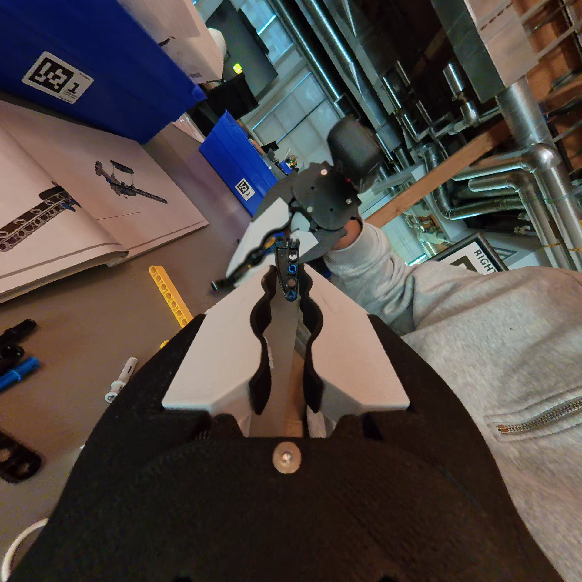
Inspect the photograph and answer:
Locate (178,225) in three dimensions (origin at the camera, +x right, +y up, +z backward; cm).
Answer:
(-12.1, 7.1, -26.4)

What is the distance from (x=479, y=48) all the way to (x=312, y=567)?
3.13 meters

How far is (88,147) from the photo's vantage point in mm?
212

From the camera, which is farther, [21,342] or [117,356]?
[117,356]

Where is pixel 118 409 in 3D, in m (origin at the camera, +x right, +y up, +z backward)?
(-0.044, -0.030, -0.063)

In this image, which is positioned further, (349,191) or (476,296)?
(476,296)

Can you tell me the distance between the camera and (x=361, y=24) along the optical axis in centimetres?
365.6

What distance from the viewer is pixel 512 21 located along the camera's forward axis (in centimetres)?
184.5

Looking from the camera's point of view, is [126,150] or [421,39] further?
[421,39]

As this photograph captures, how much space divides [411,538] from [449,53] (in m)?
4.37

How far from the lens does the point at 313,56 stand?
4.83 metres

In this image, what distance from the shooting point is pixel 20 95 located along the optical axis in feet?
0.60

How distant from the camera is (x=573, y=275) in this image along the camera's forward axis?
294mm

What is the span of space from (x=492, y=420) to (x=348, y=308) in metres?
0.23

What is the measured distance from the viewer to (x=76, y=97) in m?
0.21

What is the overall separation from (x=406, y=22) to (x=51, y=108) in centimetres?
476.8

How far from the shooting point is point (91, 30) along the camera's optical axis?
6.67 inches

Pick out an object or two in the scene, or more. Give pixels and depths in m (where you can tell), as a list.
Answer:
- white pin (121, 378)
- open instruction booklet (94, 204): 0.178 m
